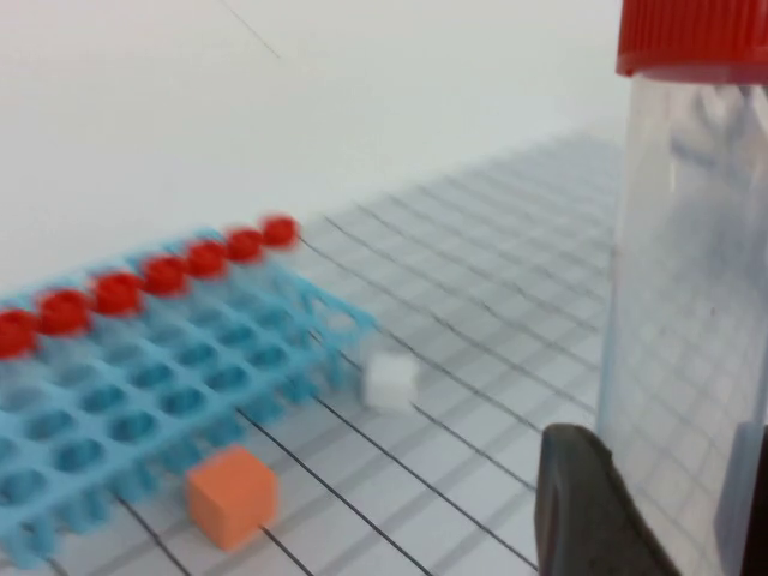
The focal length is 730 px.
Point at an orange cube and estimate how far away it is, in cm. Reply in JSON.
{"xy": [231, 495], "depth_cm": 39.6}
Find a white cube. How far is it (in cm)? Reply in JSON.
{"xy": [390, 379], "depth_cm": 51.6}
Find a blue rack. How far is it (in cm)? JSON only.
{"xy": [157, 384], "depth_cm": 46.9}
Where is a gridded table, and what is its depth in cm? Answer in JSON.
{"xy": [516, 301], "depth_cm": 68.5}
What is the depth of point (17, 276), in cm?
59.5
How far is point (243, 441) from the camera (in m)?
0.486
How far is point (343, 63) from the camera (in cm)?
75.9
